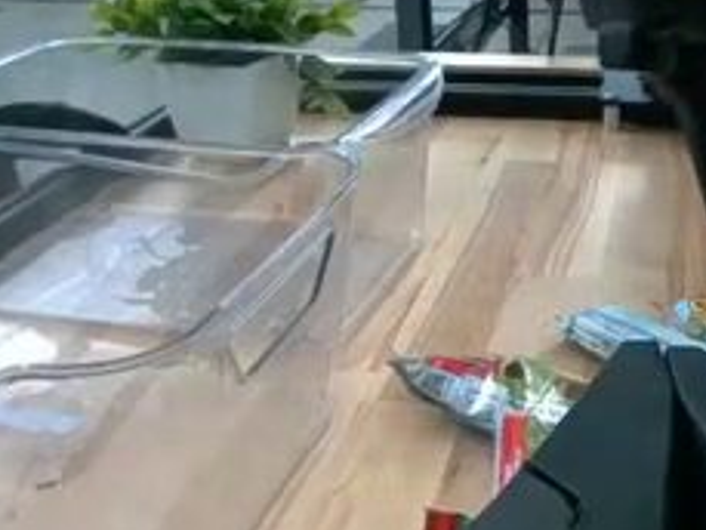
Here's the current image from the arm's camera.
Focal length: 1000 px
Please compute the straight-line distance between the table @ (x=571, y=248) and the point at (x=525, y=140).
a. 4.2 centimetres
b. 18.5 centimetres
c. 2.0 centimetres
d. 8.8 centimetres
b

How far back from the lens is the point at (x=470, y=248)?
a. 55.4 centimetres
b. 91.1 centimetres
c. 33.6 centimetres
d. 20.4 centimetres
a

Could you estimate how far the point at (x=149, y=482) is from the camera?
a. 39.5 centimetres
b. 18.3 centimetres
a

